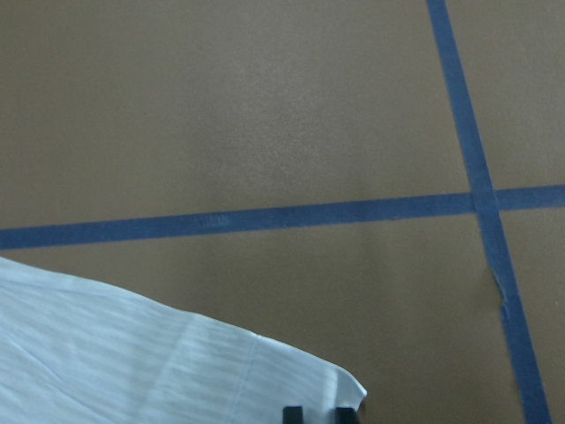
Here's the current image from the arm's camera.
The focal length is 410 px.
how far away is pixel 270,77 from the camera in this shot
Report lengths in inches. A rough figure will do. Roughly 8in from the viewpoint.
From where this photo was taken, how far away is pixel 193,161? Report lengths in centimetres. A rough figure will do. That's 19cm.
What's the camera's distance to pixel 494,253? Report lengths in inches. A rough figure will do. 7in from the camera.
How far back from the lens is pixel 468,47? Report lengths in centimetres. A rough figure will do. Estimated at 21cm.
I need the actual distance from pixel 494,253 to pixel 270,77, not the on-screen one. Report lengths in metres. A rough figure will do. I'd say 0.14m.
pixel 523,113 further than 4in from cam yes
